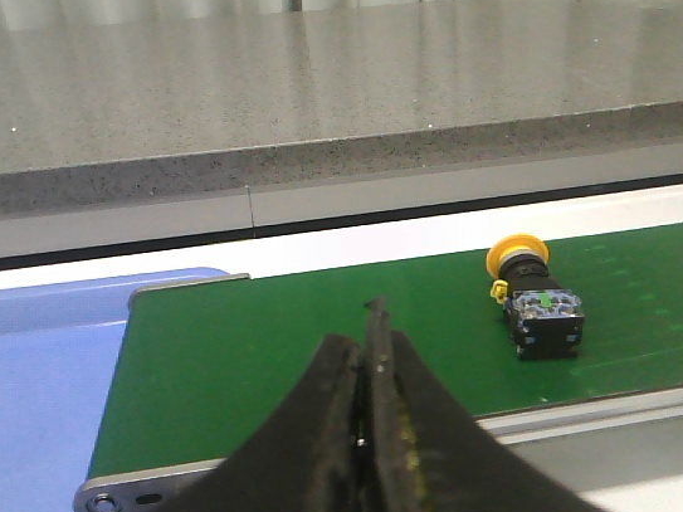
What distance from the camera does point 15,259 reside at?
1.912 feet

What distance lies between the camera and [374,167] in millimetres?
575

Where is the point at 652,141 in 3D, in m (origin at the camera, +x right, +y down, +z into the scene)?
(0.305, -0.113, 0.597)

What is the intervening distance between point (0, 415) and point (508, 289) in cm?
33.9

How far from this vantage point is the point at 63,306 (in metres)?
0.493

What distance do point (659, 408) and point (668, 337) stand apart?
0.143 ft

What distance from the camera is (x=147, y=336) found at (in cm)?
38.1

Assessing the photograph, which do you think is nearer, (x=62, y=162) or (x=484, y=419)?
(x=484, y=419)

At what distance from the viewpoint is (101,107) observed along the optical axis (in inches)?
26.69

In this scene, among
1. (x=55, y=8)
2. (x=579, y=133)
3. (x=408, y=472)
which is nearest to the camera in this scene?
(x=408, y=472)

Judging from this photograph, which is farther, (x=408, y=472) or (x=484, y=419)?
(x=484, y=419)

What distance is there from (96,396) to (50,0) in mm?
829

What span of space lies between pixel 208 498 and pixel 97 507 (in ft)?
0.866

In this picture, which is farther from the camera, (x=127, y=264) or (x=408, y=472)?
(x=127, y=264)

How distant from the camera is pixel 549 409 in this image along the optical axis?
312mm

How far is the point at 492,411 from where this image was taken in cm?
31.0

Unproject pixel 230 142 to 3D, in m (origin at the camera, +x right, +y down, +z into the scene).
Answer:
(-0.102, -0.104, 0.567)

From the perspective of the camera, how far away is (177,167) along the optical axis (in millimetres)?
554

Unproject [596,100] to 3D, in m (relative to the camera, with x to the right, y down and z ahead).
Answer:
(0.252, -0.154, 0.597)

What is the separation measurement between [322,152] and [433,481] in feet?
1.665

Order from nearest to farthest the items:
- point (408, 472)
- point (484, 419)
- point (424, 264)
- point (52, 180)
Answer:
1. point (408, 472)
2. point (484, 419)
3. point (424, 264)
4. point (52, 180)

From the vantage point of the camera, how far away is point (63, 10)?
101.8 centimetres

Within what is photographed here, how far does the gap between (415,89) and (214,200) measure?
25.6 centimetres
